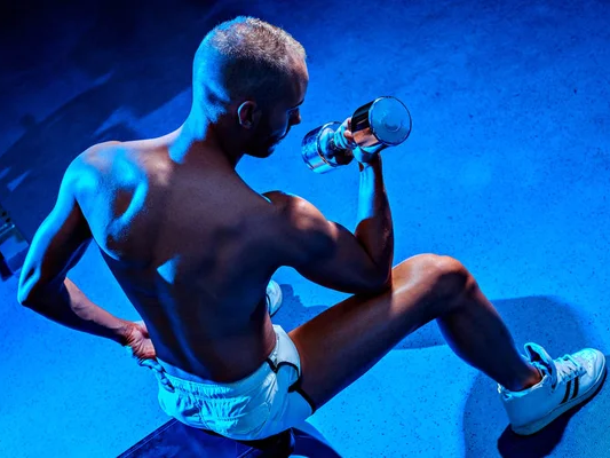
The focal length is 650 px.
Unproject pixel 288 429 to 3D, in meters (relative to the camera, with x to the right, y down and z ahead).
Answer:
(-0.04, 0.46, 1.49)

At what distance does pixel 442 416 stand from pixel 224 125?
1.03m

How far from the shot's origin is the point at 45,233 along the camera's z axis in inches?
53.9

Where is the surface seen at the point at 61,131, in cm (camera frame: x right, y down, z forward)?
(-127, -51, 336)

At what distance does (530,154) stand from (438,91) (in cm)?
56

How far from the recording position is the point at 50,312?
1.48 metres

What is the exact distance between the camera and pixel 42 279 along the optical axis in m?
1.40

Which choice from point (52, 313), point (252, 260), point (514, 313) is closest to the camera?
point (252, 260)

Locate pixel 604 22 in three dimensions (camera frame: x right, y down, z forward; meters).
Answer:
(1.25, -0.86, 2.69)

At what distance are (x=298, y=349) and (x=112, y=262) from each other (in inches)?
17.8

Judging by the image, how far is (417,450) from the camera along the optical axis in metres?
1.72

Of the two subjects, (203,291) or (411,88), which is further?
(411,88)

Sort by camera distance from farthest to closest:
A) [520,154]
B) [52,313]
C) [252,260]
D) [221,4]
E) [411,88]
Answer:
[221,4] → [411,88] → [520,154] → [52,313] → [252,260]

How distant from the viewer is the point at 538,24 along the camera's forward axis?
2.82 meters

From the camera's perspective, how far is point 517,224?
214cm

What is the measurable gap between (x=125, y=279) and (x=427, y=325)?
1047mm

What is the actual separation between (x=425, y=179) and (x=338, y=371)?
1.18m

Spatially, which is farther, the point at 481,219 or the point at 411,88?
the point at 411,88

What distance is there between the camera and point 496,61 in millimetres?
2743

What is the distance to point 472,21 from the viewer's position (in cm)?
299

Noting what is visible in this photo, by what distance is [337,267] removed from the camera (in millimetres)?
1304

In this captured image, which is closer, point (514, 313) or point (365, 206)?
point (365, 206)

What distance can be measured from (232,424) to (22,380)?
1235mm
